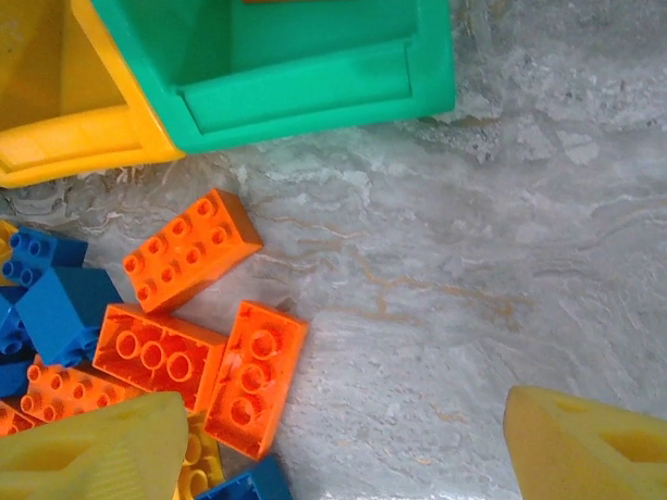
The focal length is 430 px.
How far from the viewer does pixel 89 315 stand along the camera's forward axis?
0.686 ft

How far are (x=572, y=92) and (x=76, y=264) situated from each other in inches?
10.41

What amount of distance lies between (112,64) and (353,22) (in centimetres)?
10.7

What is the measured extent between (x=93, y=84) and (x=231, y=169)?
0.111 metres

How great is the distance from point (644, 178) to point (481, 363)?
9.4 cm

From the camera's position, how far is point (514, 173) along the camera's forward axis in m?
0.172

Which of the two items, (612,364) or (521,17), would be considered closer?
(612,364)

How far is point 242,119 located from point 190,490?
164 mm

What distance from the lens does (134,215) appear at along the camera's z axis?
0.237 metres

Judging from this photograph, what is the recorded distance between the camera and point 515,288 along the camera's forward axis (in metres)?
0.168

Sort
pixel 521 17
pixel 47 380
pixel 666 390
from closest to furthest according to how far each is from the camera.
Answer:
pixel 666 390 < pixel 521 17 < pixel 47 380

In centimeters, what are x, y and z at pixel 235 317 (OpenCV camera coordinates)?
(-4.4, 3.1, 19.3)

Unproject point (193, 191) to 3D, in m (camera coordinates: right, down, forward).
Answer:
(-0.074, -0.031, 0.225)

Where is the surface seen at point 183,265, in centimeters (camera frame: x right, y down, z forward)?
(-7.0, 0.7, 19.9)

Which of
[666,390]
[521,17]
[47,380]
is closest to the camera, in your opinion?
[666,390]

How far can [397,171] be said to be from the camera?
0.189 metres

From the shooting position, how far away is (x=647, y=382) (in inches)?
5.91

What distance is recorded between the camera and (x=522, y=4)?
0.177 meters

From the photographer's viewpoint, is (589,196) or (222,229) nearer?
(589,196)

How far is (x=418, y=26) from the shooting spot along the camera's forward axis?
0.448ft

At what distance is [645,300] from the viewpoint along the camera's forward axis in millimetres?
153

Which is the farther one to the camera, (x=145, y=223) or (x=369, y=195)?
(x=145, y=223)

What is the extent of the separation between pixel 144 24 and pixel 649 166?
0.648 ft
